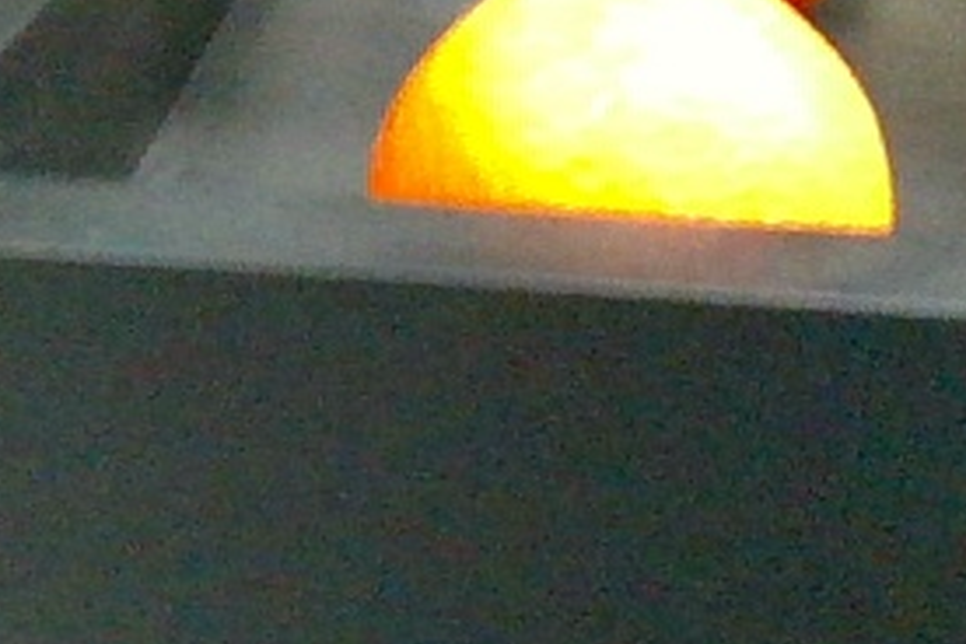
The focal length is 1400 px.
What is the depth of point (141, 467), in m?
0.20
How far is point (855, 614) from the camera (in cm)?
20.6
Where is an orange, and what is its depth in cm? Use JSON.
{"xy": [628, 78], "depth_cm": 23.2}
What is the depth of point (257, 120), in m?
0.39
